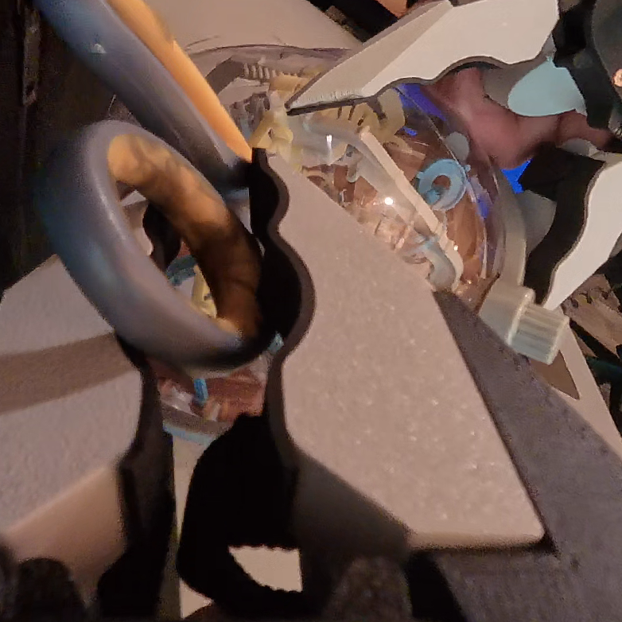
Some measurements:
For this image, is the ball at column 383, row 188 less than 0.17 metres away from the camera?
no

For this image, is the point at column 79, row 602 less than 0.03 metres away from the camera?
no

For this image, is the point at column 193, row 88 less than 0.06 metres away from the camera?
no

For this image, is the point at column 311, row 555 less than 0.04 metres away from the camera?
no

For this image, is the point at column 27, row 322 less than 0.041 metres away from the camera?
no

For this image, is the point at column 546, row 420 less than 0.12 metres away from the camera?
yes

